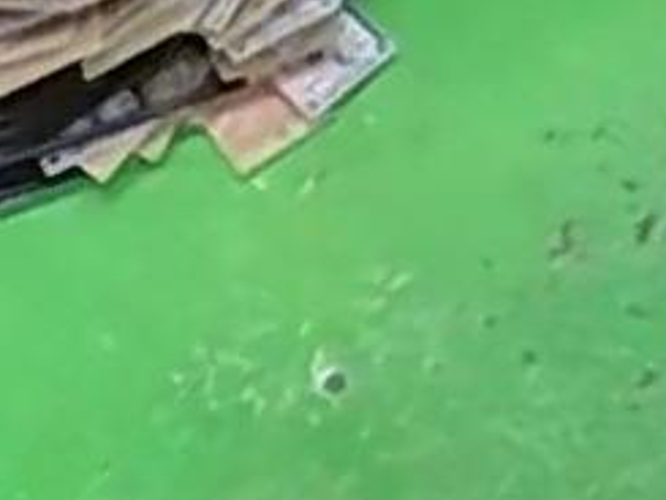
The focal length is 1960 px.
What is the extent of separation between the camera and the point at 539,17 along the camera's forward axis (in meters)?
0.43

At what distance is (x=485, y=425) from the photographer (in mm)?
406

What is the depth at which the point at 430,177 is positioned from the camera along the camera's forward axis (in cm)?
41.9

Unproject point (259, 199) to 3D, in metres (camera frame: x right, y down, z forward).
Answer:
(-0.016, -0.011, 0.416)

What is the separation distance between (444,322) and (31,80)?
9.8 cm

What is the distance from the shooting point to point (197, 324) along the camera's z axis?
41.0cm

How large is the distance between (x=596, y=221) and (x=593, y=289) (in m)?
0.01

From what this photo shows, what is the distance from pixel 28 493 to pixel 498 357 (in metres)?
0.10

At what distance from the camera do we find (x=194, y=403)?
406 mm

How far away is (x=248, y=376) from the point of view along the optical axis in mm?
406

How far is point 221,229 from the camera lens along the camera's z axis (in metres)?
0.41

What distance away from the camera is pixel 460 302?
0.41 m

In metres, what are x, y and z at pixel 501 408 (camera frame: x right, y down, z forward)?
(0.035, 0.033, 0.406)

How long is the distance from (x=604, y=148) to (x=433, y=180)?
0.04 m

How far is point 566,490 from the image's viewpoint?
40.2 centimetres

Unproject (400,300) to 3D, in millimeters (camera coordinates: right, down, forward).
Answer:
(14, 11, 410)
